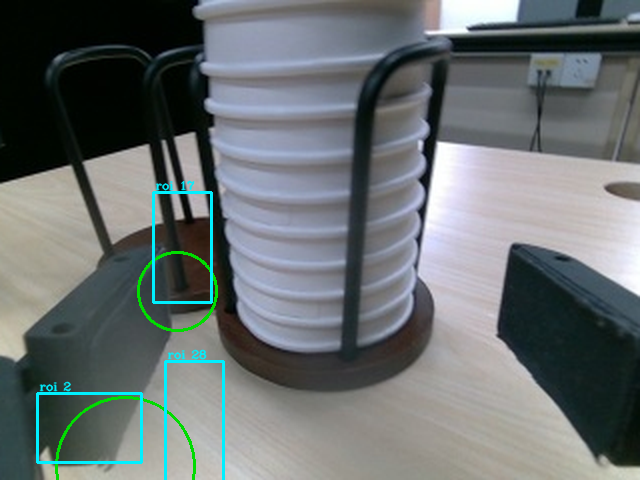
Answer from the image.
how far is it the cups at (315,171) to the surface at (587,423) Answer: ~10.0 centimetres
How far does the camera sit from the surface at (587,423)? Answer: ~7.7 centimetres
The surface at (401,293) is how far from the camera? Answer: ~18.8 centimetres
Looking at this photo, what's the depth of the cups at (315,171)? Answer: ~14.6 centimetres
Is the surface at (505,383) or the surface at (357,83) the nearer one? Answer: the surface at (357,83)
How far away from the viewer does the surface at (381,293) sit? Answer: ~17.8 centimetres
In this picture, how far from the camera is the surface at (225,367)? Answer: ~19.3 centimetres
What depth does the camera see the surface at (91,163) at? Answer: ~51.5 centimetres
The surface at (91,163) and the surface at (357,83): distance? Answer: ~48.0 centimetres
